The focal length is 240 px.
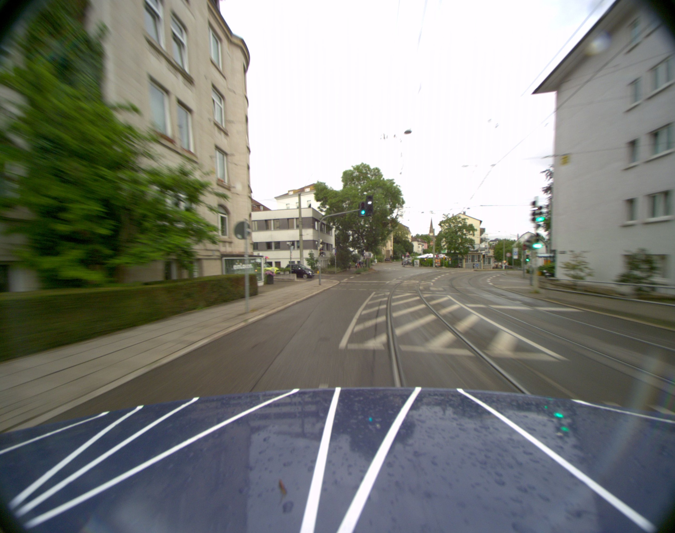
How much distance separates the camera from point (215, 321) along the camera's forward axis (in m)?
7.07

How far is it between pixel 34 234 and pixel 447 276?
91.4ft

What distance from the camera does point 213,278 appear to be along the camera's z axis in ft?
36.8

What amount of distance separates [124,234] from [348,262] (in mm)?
34543

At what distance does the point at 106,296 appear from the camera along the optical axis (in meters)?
5.46

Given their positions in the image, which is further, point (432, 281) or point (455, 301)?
point (432, 281)

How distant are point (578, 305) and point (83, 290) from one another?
16036 mm

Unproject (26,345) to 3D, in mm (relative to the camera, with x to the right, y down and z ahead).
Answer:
(-5262, 1280, 3993)

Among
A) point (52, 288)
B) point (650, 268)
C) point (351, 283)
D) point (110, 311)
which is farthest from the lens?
point (351, 283)

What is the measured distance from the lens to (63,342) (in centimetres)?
447

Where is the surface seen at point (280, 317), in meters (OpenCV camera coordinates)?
(-1.91, 1.60, 7.84)

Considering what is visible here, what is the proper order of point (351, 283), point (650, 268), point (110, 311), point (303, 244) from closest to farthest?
point (110, 311) → point (650, 268) → point (351, 283) → point (303, 244)

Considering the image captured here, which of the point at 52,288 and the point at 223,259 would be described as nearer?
the point at 52,288

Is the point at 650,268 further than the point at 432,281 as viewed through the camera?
No

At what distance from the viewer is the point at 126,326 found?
565 centimetres

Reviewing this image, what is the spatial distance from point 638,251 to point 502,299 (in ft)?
18.7

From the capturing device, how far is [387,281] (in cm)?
2045

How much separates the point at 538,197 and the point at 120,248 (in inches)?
714

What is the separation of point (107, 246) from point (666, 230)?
21.7 m

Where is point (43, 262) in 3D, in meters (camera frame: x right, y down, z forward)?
(-7.39, -0.17, 5.93)

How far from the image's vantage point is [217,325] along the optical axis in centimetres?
657

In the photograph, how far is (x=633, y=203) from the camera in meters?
11.7

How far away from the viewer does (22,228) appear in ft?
21.4
